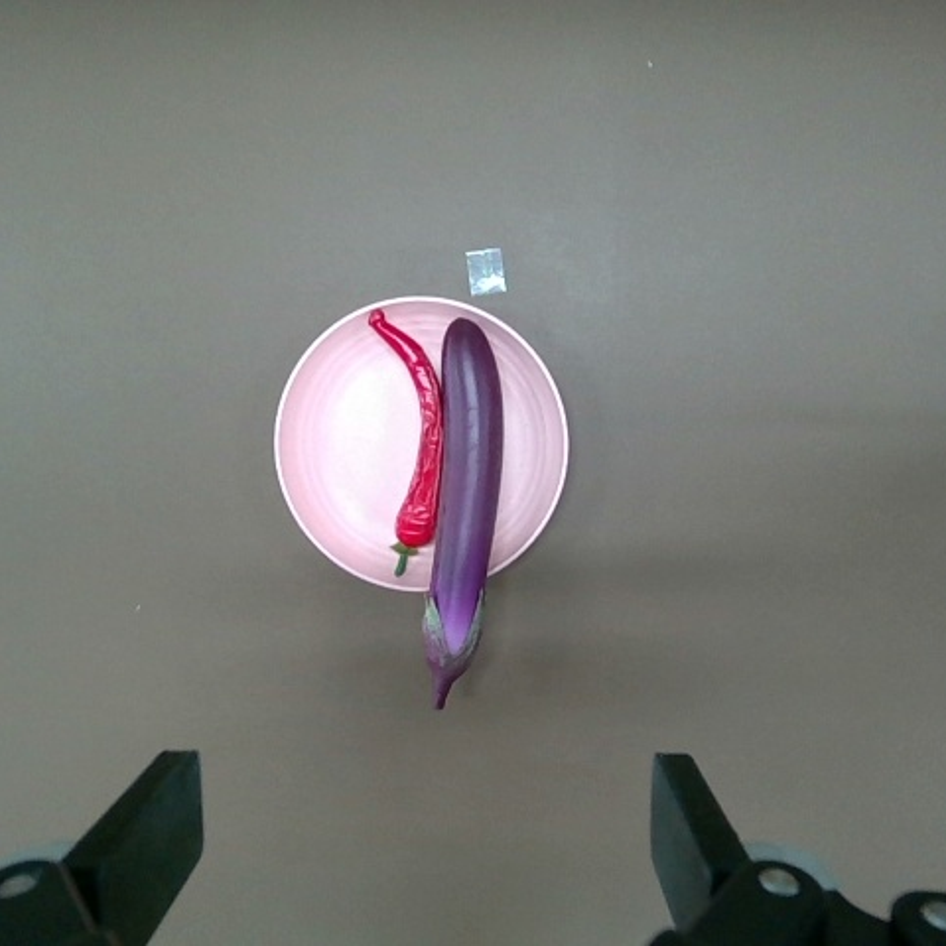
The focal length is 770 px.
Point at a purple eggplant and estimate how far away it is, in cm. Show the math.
Pixel: (468, 473)
Edge pixels: (459, 676), (476, 323)
Apparent size = √((476 - 459)² + (676 - 323)²) = 353 px
Physical size ≈ 22.4 cm
Distance from the camera = focal length · physical size / apparent size = 770 · 22.4 / 353 = 48.9 cm
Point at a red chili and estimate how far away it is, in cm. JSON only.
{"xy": [430, 444], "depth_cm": 50.8}
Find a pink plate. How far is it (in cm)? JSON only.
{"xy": [343, 424], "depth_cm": 52.5}
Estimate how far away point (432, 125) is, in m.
0.513
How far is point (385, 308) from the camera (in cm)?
50.7
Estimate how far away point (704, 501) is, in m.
0.531
